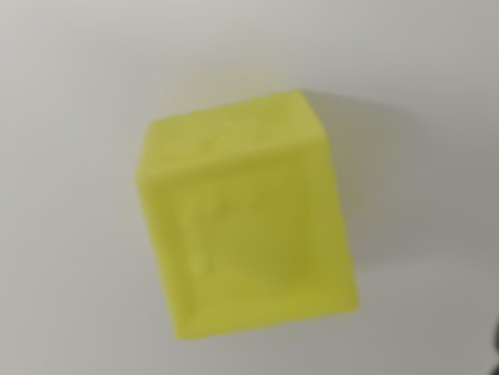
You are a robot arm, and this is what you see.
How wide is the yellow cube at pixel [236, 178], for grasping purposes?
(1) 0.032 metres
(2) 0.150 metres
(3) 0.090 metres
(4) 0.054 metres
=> 4
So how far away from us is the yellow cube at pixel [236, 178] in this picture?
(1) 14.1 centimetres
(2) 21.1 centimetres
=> 2
